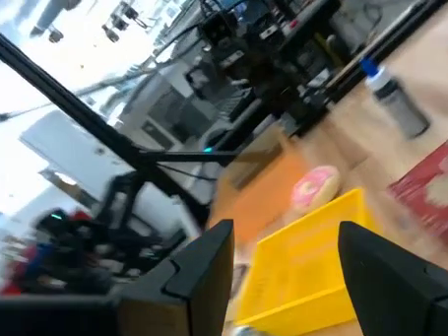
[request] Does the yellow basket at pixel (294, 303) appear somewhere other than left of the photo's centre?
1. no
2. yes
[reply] 2
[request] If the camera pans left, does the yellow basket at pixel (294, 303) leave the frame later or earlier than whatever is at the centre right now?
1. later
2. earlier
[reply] 2
